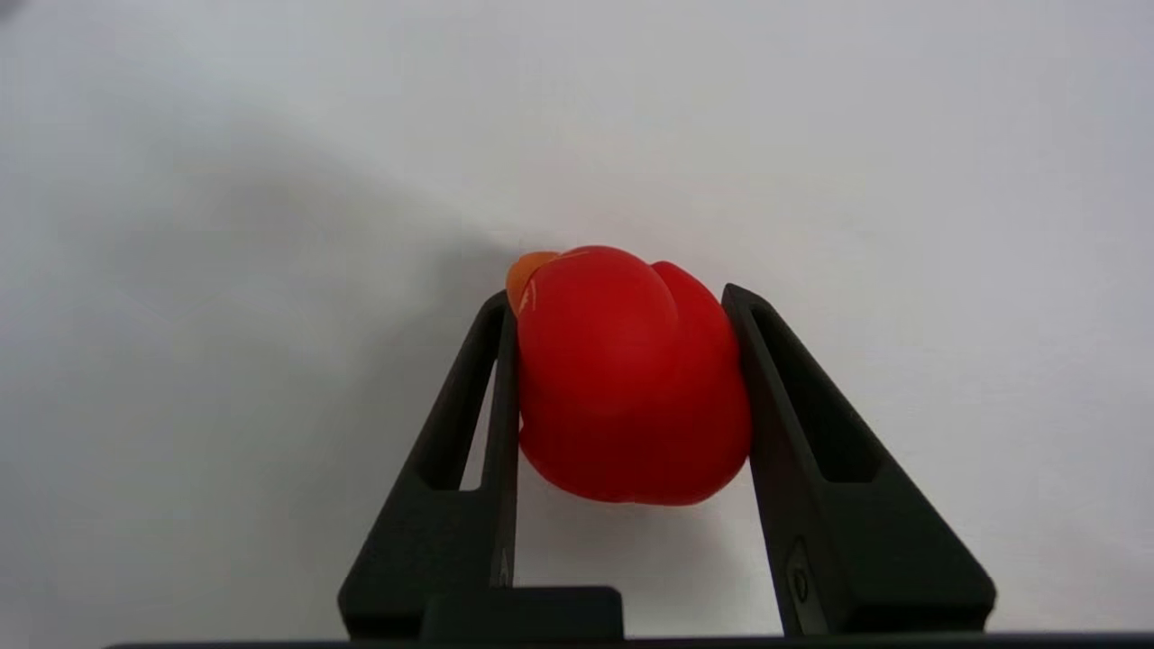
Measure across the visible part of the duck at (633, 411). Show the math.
Physical span ≈ 4.5 cm
Opposite edges: (619, 248), (642, 503)
Apparent span = √((642 - 619)² + (503 - 248)²) = 256 px
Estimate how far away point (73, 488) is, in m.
0.138
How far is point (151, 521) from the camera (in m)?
0.136
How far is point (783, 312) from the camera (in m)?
0.147
